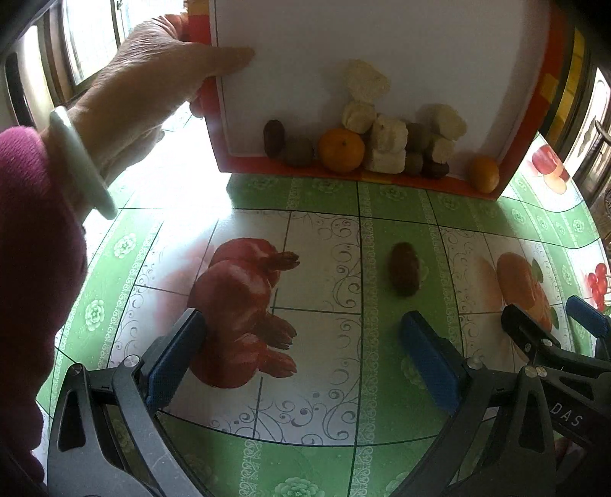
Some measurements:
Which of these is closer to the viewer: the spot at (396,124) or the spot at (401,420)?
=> the spot at (401,420)
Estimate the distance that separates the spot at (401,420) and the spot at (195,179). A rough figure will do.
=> about 22 cm
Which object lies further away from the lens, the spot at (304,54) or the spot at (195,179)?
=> the spot at (195,179)
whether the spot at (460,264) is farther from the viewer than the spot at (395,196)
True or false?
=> false
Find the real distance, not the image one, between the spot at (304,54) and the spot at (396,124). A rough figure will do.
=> about 8 cm
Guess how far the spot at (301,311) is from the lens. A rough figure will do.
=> about 12 cm
